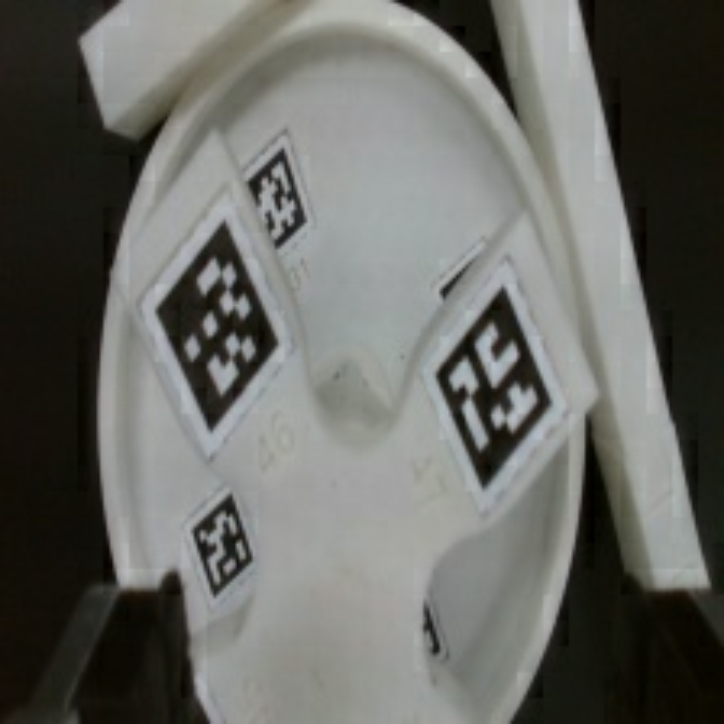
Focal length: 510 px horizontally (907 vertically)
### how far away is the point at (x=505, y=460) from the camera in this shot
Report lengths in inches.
4.8 inches.

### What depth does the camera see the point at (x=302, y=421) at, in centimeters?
11.8 centimeters.

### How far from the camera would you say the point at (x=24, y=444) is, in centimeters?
22.7 centimeters.

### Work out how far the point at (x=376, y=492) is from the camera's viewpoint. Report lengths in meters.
0.120 meters.

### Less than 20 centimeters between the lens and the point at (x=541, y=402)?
Yes.

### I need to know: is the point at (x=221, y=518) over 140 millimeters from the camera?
Yes.

